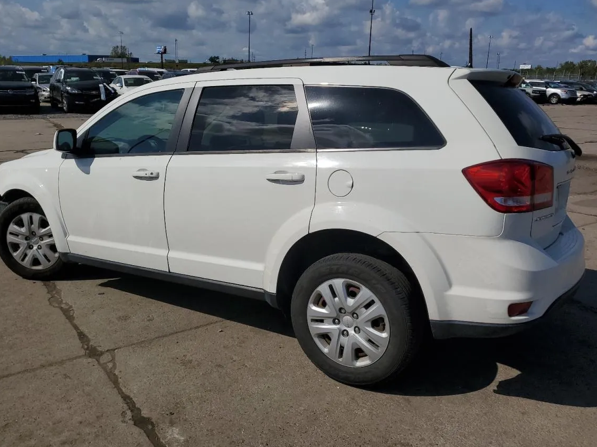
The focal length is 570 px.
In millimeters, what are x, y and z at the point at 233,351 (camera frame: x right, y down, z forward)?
(-434, 855, 3814)

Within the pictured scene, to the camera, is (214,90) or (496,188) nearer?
(496,188)

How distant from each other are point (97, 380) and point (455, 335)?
2095mm

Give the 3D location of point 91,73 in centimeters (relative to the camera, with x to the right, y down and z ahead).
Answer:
(-897, -653, 2447)

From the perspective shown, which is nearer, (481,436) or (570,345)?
(481,436)

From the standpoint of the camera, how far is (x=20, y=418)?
3.03 meters

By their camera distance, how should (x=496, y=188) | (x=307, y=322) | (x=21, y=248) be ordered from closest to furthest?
(x=496, y=188) < (x=307, y=322) < (x=21, y=248)

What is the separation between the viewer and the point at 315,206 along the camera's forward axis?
3309 mm

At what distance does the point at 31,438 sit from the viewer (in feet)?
9.41

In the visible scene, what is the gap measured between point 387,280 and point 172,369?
1477 millimetres

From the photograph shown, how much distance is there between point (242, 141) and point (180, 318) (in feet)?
4.89

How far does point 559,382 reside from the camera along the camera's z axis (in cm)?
348

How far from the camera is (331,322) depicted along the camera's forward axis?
3341 mm

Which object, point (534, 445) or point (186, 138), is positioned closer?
point (534, 445)

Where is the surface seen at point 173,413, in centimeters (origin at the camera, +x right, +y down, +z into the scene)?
(-68, 103, 310)

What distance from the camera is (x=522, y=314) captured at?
2.96 metres

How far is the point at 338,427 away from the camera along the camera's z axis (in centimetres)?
300

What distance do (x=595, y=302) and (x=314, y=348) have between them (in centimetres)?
265

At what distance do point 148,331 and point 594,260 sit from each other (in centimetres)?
438

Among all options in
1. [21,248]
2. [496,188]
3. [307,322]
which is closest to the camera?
[496,188]

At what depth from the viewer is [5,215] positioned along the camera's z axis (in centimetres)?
492

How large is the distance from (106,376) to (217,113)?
1.85 meters

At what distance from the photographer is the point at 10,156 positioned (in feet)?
40.8
